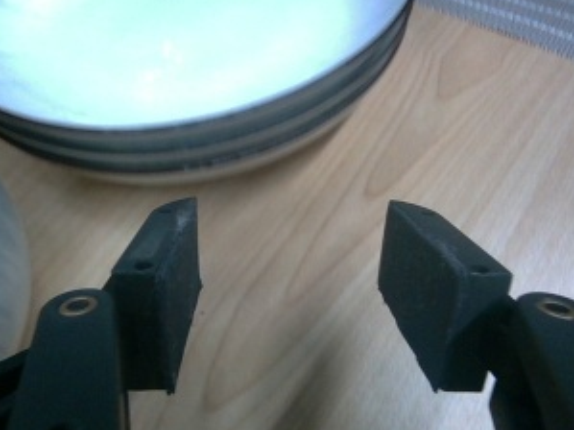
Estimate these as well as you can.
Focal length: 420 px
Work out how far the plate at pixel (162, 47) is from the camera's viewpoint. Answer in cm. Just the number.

18.0

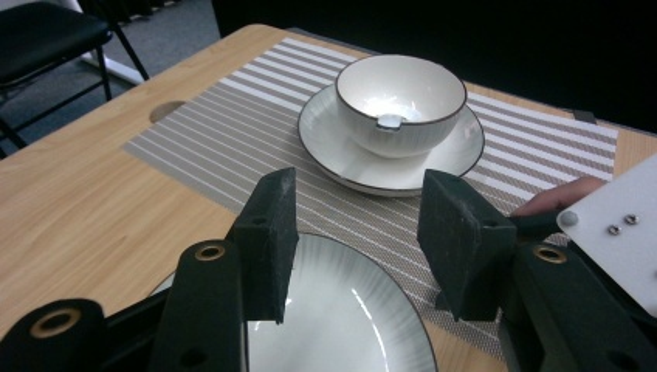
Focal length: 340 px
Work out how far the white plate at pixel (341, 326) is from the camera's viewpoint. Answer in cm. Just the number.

21.9

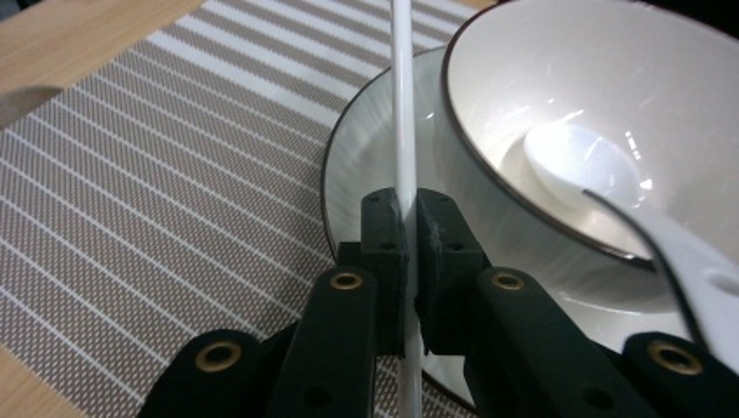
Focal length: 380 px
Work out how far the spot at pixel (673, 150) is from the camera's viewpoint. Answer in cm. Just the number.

14.1

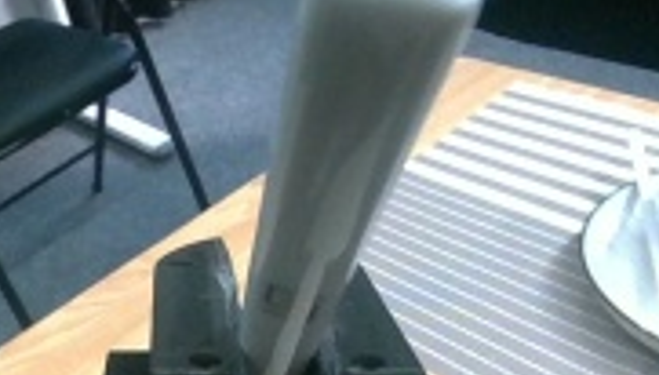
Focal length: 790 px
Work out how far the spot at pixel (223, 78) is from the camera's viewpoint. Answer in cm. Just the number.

211.4

